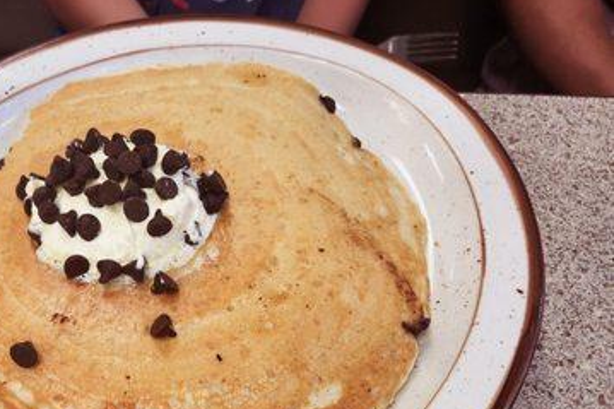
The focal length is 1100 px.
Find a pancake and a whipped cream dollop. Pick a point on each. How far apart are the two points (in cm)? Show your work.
Pancake: pixel (233, 310), depth ≈ 38.5 cm
Whipped cream dollop: pixel (120, 207), depth ≈ 40.3 cm
Offset across the image ≈ 5.5 cm
Depth offset = 40.3 − 38.5 = 1.8 cm
Total distance = √(offset across the image² + depth offset²) = √(5.5² + 1.8²) = 5.8 cm
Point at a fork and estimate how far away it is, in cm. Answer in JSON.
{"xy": [423, 47], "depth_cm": 59.1}
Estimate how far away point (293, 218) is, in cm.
39.9
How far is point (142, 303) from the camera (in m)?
0.390
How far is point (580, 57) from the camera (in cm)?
55.8
